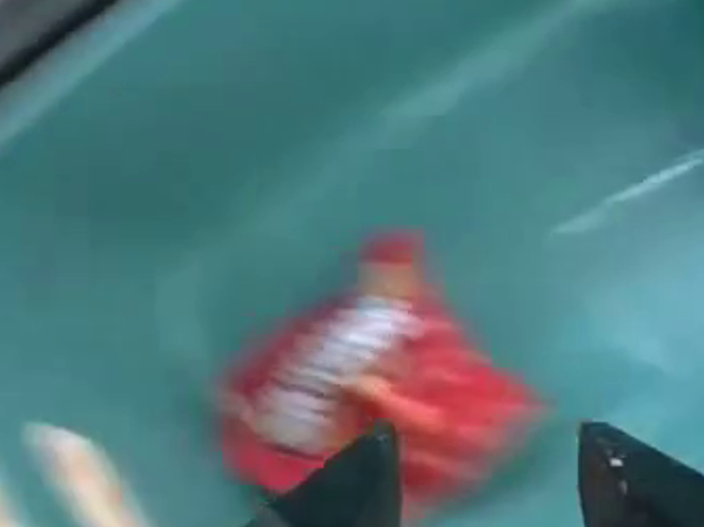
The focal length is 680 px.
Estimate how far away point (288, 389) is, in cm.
18.6
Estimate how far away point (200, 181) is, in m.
0.185
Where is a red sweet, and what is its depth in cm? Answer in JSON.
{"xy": [375, 360], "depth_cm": 18.5}
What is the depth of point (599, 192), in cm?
19.8
